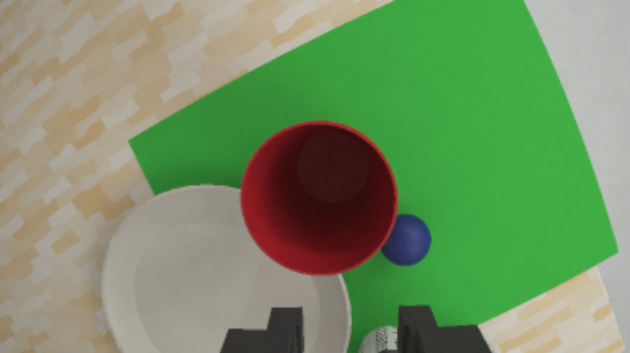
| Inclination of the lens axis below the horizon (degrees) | 79 |
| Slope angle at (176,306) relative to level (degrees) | 0 |
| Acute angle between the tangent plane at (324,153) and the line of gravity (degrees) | 90 |
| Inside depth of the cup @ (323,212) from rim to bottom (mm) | 129 |
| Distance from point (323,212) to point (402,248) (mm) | 69 |
